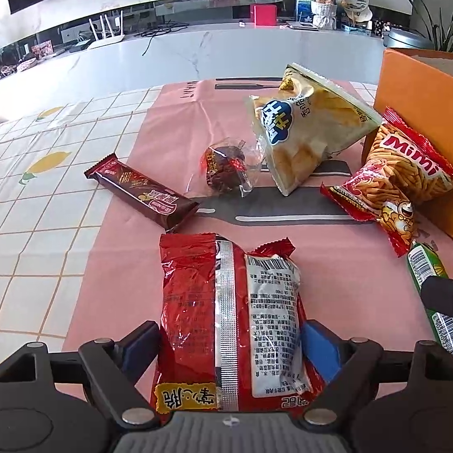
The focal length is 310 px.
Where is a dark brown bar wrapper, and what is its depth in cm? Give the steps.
Position in the image: (142, 191)
Edges: (131, 207), (149, 177)
Size in pixels = √((149 − 131)² + (207 − 177)²) = 35 px
Real size ≈ 2.8 cm
Distance = focal length × real size ÷ size in pixels = 310 × 2.8 ÷ 35 = 24.8 cm
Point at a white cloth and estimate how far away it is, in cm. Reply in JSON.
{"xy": [21, 241], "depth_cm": 22.6}
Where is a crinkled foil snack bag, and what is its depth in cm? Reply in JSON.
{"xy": [229, 320], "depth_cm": 13.4}
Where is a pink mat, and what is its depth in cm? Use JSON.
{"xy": [129, 265], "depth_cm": 20.4}
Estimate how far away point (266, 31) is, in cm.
126.7
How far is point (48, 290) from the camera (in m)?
0.19
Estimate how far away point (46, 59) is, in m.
1.32
